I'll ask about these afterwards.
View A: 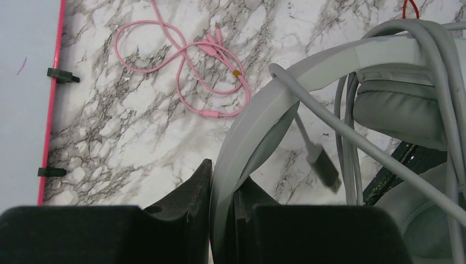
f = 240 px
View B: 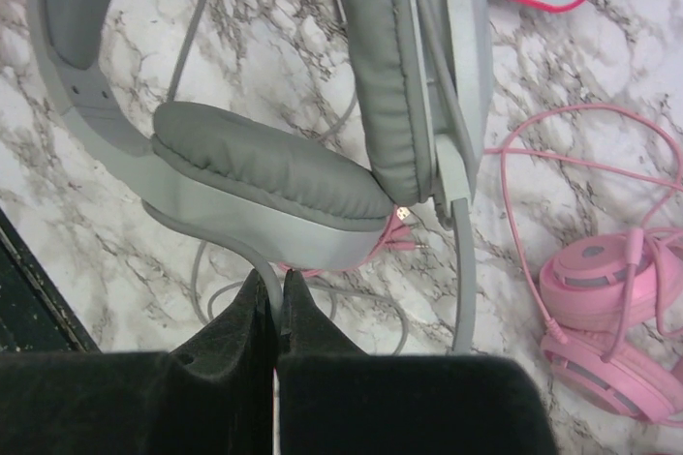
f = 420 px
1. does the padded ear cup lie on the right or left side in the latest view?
left
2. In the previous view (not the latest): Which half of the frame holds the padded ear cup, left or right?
right
